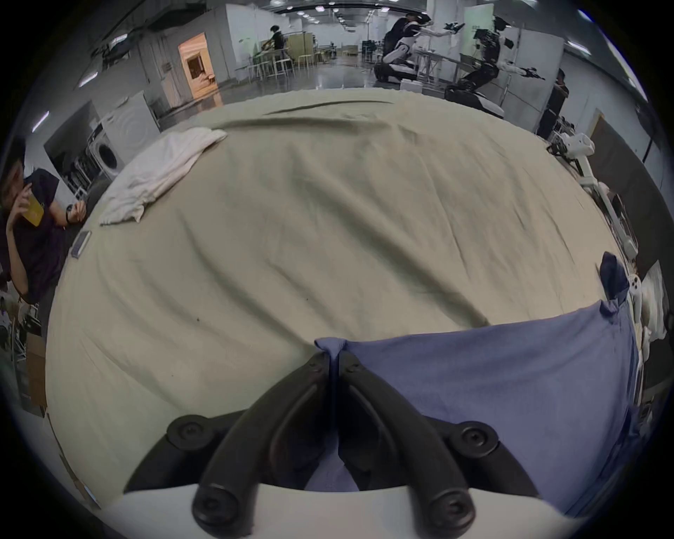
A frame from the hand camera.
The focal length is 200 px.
Query: What is the distance between the camera and the surface at (x=445, y=362)?
Result: 4.4 inches
Query: i need the depth for the surface at (x=398, y=300)
Result: 5.1 inches
Query: In this picture, how far from the camera is the surface at (x=490, y=233)?
Result: 6.1 inches
Query: The surface at (x=182, y=236): how much farther than the surface at (x=323, y=339)?
Result: 1.9 inches
Query: Can you measure the surface at (x=398, y=300) to the surface at (x=182, y=236)?
Result: 8.4 inches
